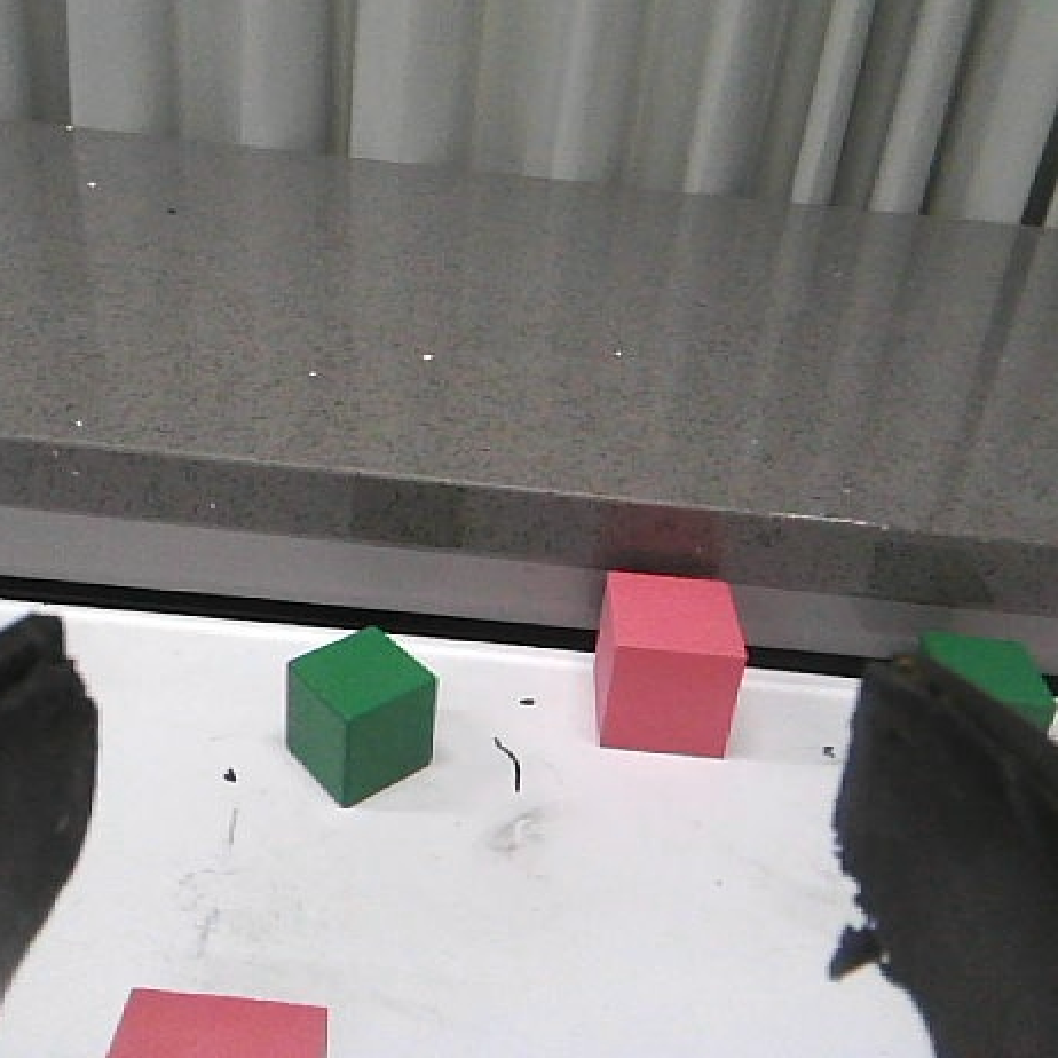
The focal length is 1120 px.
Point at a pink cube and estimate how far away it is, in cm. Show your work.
Location: (669, 640)
Edges: (661, 749), (678, 578)
Apparent size = √((678 - 661)² + (749 - 578)²) = 172 px
Real size ≈ 8.0 cm
Distance from the camera = focal length × real size / apparent size = 1120 × 8.0 / 172 = 52.1 cm
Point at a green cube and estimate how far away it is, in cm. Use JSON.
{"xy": [360, 697], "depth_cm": 47.0}
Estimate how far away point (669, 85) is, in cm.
107.6
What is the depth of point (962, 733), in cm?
8.5
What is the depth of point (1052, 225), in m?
1.101
